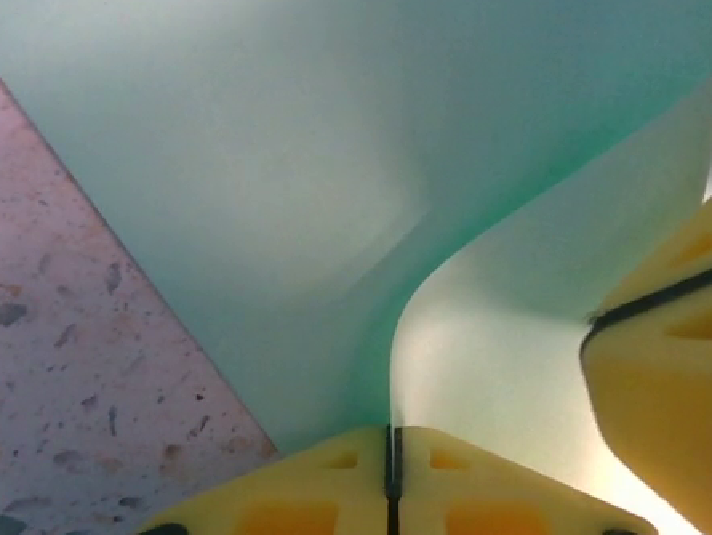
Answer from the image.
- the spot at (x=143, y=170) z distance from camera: 80mm
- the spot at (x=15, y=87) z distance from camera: 75mm
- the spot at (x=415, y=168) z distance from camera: 92mm
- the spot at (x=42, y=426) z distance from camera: 81mm
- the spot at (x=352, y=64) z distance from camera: 87mm
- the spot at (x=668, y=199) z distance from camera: 109mm
